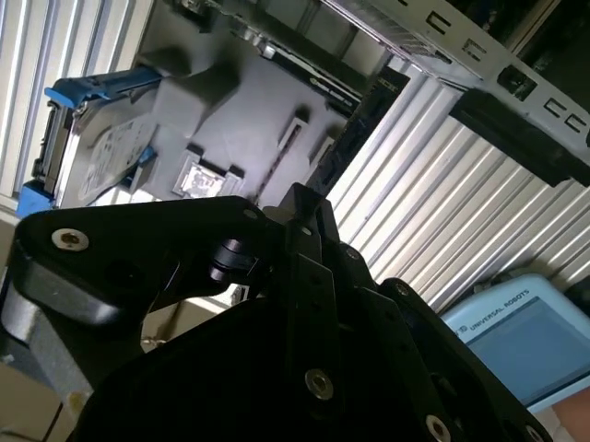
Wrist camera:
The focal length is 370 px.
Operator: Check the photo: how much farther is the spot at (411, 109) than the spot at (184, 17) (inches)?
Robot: Approximately 2.9 inches.
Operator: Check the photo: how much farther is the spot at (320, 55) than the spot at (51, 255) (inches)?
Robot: Approximately 10.3 inches.
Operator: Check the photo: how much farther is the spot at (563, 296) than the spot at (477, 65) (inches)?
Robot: Approximately 9.7 inches.
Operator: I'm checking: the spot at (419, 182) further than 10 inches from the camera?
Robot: yes
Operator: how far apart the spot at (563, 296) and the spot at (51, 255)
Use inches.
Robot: I'd say 20.1 inches.
